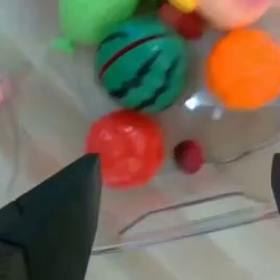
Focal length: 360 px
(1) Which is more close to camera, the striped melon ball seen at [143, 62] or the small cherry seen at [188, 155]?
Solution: striped melon ball
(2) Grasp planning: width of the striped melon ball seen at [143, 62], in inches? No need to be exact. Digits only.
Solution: 2
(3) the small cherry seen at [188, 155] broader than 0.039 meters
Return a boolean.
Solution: false
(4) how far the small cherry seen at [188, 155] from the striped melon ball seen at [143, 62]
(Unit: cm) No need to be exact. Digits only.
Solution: 8
